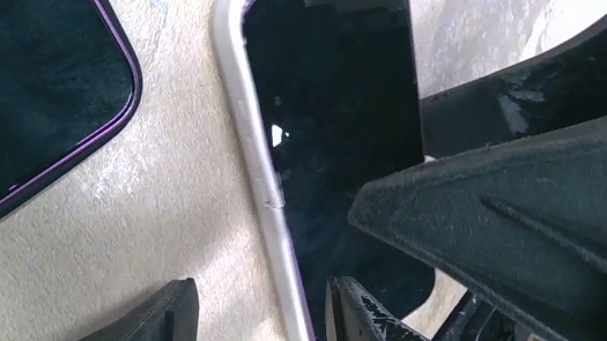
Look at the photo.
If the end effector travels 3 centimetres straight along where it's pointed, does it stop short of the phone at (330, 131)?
yep

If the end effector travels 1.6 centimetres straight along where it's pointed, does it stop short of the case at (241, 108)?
yep

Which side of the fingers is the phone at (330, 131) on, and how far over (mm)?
right by 22 millimetres

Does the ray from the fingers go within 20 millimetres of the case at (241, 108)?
nope

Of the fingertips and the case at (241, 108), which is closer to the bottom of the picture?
the fingertips

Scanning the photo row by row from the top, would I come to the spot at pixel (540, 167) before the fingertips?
yep

